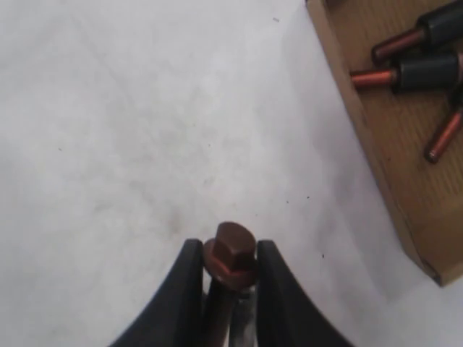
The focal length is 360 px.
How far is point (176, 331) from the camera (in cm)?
7.8
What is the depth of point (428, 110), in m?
0.217
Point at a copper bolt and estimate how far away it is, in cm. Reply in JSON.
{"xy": [415, 36], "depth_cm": 19.4}
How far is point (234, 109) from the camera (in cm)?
22.2
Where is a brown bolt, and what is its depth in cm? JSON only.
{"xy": [227, 253], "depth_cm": 10.4}
